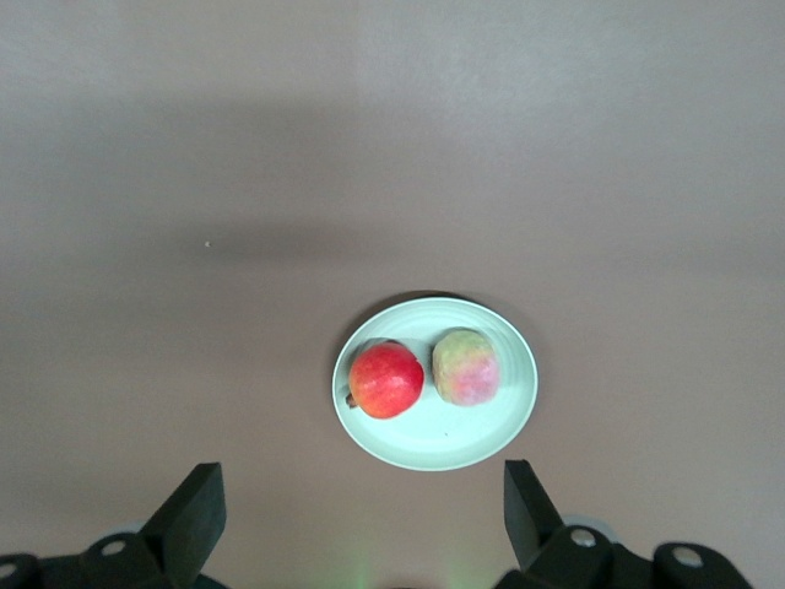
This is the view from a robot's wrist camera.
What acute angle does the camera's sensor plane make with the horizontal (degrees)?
23 degrees
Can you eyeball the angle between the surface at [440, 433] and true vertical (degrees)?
84 degrees
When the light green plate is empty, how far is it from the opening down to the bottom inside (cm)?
2.0 cm
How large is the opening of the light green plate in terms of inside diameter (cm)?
21.2 cm
